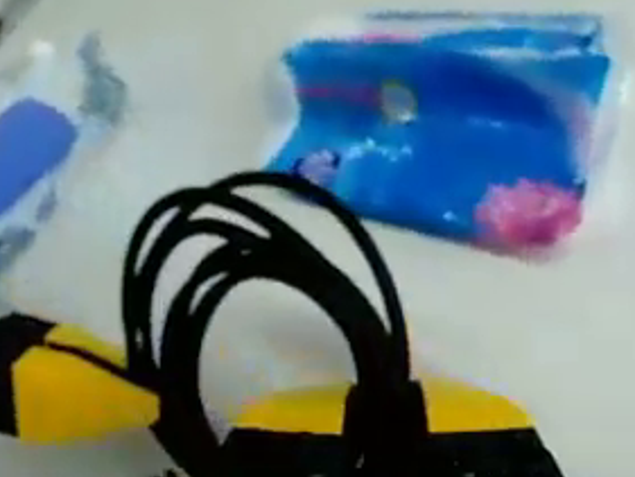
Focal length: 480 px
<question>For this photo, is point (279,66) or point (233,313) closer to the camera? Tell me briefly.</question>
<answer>Going with point (233,313).</answer>
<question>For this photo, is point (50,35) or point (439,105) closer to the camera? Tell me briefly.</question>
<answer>Going with point (439,105).</answer>
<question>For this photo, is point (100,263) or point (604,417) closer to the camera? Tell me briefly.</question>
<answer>Going with point (604,417).</answer>
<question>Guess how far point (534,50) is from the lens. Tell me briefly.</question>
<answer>It's roughly 0.149 m from the lens.</answer>
